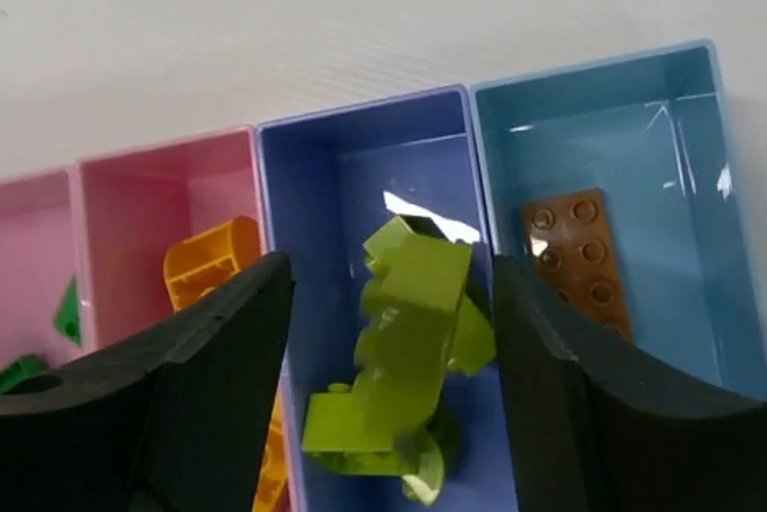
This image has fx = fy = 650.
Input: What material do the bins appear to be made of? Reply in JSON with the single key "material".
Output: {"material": "plastic"}
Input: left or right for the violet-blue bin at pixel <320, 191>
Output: Left, judging by the image.
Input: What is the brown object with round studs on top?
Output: A toy building brick
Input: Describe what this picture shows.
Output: Two dark gripper fingers reach over a row of pink, blue and teal bins holding green, orange and brown toy building blocks.
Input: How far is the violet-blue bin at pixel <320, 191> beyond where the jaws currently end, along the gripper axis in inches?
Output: 3 inches or so.
